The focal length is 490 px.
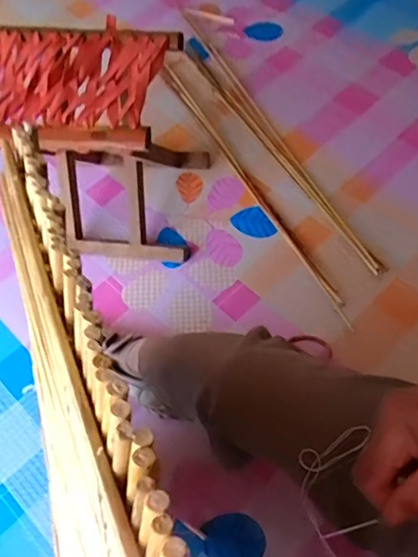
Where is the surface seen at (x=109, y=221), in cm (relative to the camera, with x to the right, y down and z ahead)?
(-17.5, -9.6, 93.7)

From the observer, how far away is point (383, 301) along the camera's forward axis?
737 millimetres

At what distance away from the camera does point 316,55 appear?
104.5 cm

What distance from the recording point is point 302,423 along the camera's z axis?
1.206 feet

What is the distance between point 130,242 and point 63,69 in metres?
0.259

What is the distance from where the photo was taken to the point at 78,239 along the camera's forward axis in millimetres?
875

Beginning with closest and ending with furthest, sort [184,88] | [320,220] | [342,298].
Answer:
1. [342,298]
2. [320,220]
3. [184,88]

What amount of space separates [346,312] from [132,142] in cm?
39.3

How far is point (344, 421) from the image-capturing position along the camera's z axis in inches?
13.83

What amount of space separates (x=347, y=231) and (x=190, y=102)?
444 mm

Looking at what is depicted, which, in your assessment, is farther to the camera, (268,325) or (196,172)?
(196,172)

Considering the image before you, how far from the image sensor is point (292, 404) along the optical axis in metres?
0.371

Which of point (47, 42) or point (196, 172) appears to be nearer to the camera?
point (47, 42)

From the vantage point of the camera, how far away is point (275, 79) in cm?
111.6

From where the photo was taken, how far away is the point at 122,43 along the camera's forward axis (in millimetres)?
770

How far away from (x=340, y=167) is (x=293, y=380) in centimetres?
64.9

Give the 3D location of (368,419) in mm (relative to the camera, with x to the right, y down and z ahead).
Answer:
(118, 104, 342)

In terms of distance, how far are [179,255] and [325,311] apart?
258 mm

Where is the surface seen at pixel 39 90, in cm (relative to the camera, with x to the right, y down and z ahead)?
(-22.3, -24.6, 73.7)

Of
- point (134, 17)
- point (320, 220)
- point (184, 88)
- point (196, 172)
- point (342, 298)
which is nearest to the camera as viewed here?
point (342, 298)

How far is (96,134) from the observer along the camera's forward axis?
2.228 feet

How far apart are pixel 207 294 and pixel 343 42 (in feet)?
1.957

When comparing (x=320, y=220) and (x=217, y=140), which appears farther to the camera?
(x=217, y=140)
